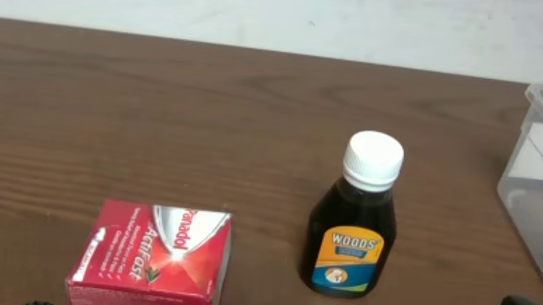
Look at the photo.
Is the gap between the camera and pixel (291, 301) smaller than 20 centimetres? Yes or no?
No.
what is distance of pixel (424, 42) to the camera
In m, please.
0.591 metres.
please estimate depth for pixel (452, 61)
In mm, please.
604 millimetres.
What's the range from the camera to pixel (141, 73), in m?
0.524 metres.
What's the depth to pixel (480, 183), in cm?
42.0 centimetres.
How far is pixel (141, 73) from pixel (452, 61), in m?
0.396 metres.
